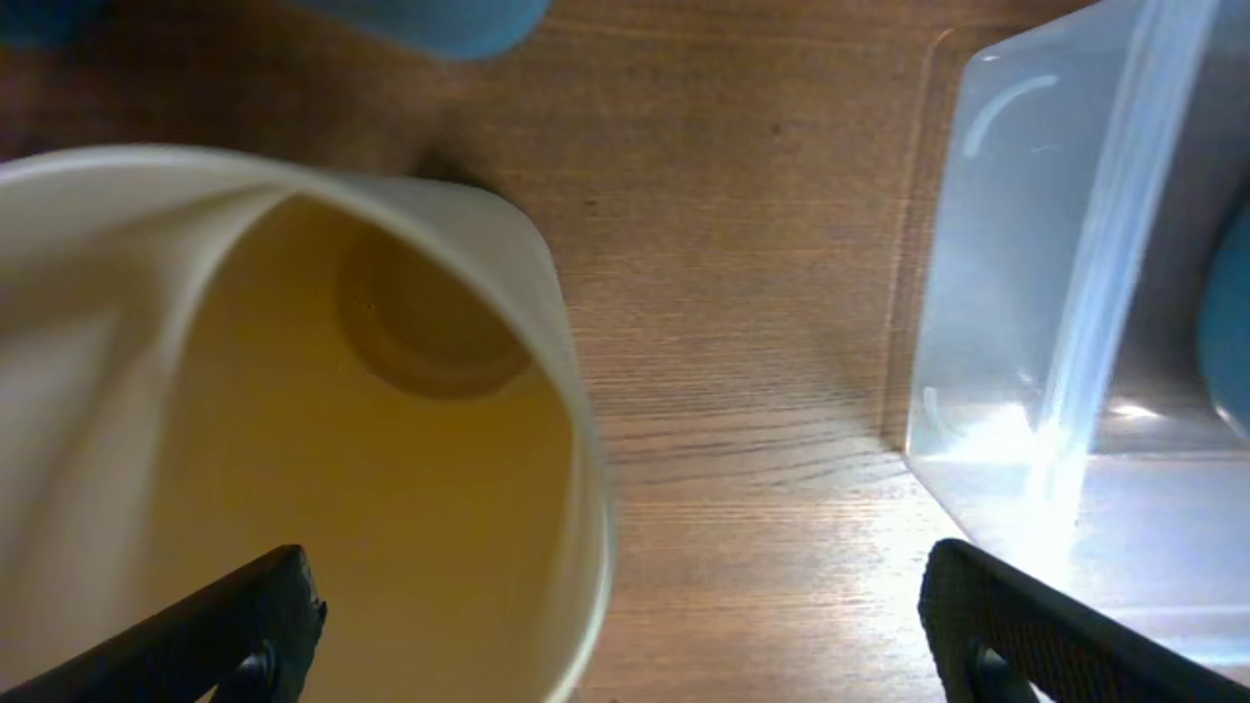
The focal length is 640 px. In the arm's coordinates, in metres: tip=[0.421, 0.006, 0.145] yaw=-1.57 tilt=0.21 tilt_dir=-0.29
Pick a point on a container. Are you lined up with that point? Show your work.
Container: pixel (1129, 120)
Spot straight below the gripper: (601, 338)
Offset right in the picture ≈ 0.110 m
Offset up in the picture ≈ 0.072 m
Picture right, in the arm's axes = (cos(yaw), sin(yaw)) = (cos(-1.57), sin(-1.57)) = (0.001, -1.000)
Picture up, in the arm's axes = (-sin(yaw), cos(yaw)) = (1.000, 0.001)
Move = offset right × picture right + offset up × picture up = 0.110 × (0.001, -1.000) + 0.072 × (1.000, 0.001) = (0.072, -0.110) m
Target = tip + move = (0.421, 0.006) + (0.072, -0.110) = (0.493, -0.104) m
Length of the move = √(0.072² + (-0.110)²) = 0.131 m
Lined up (within 0.02 m)? 0.131 ≥ 0.02, so no
